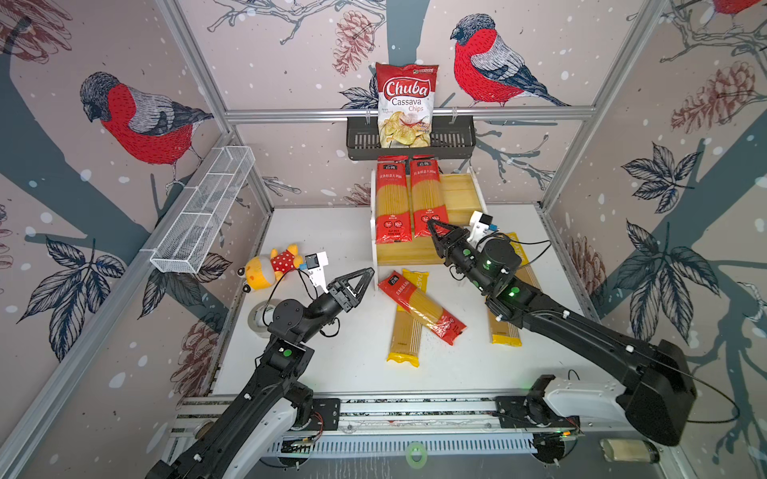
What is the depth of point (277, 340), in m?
0.596
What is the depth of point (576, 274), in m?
1.074
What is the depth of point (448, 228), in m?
0.676
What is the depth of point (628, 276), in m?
0.838
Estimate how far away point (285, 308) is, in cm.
54.5
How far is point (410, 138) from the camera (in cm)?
88.5
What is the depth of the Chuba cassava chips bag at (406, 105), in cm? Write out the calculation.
Edge pixels: (377, 105), (434, 105)
Actual span ≈ 17.0 cm
Span in the image = 434 - 377 = 57 px
Focal length ≈ 290 px
Distance = focal length × actual span / span in the image = 290 × 17.0 / 57 = 86.5 cm
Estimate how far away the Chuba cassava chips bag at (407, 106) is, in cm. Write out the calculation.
Edge pixels: (407, 64), (407, 148)
Actual span ≈ 24.1 cm
Span in the image = 148 - 64 = 84 px
Distance = focal length × actual span / span in the image = 290 × 24.1 / 84 = 83.2 cm
